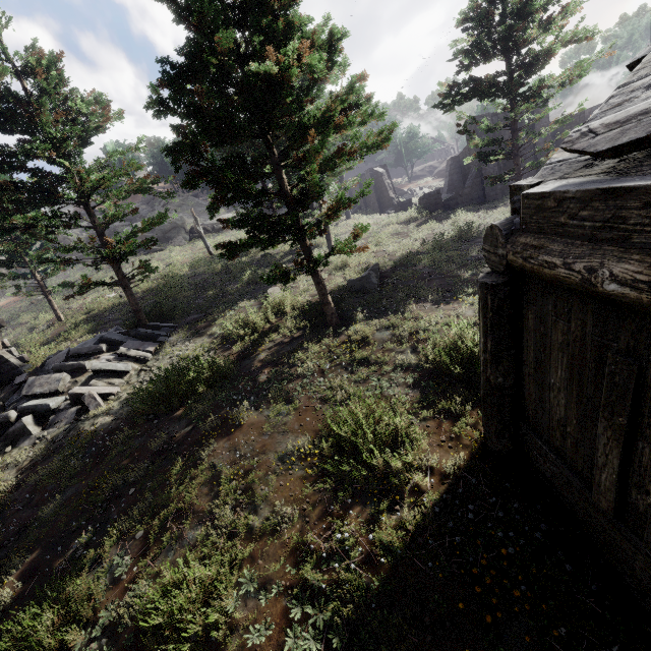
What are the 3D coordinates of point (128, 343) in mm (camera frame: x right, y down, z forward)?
(-7308, 661, 12086)

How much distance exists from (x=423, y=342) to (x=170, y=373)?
6816 mm

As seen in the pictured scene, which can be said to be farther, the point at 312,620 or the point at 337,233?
the point at 337,233

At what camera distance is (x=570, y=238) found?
8.85ft

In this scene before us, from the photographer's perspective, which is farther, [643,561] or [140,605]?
[140,605]

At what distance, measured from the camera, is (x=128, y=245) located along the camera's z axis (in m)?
11.4

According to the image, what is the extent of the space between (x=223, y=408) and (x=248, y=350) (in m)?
2.73

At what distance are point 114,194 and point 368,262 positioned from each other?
1110cm

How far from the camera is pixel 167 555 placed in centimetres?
468

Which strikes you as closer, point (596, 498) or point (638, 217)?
point (638, 217)

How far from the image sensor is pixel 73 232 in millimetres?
68125

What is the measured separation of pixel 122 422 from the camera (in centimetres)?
828

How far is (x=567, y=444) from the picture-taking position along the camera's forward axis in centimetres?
348

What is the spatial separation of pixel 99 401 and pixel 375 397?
810 centimetres

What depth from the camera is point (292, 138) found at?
26.0 ft

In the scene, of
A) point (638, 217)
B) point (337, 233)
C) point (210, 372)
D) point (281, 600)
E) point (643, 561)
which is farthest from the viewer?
point (337, 233)

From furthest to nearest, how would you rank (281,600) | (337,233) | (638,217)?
(337,233) → (281,600) → (638,217)

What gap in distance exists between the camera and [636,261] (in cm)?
212

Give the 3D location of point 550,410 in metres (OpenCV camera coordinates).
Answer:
(2.51, 0.95, 3.63)

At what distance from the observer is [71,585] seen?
185 inches

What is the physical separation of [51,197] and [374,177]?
27151 millimetres

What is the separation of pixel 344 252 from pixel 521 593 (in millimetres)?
6885

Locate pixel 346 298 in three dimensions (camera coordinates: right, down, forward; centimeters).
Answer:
(74, -96, 1159)
